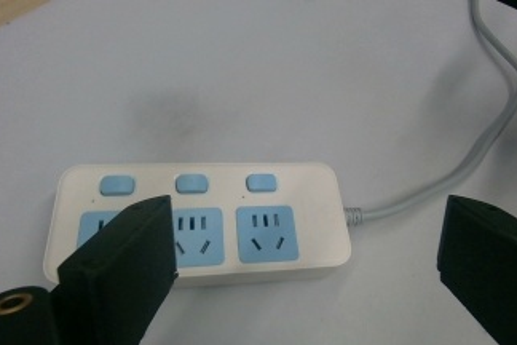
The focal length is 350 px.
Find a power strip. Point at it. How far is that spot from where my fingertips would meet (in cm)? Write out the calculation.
Where the fingertips would meet: pixel (305, 214), depth: about 11.4 cm
Power strip: pixel (260, 222), depth: about 20.5 cm
Ahead = object depth - fingertip depth = 20.5 - 11.4 = 9.1 cm
Right of the fingertips: about -1.9 cm
Down from the fingertips: about 1.1 cm
Distance = sqrt(ahead^2 + right^2 + down^2) = sqrt(9.1^2 + (-1.9)^2 + 1.1^2) = 9.4 cm
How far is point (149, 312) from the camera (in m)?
0.083
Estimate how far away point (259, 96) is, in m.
0.289
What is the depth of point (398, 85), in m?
0.321
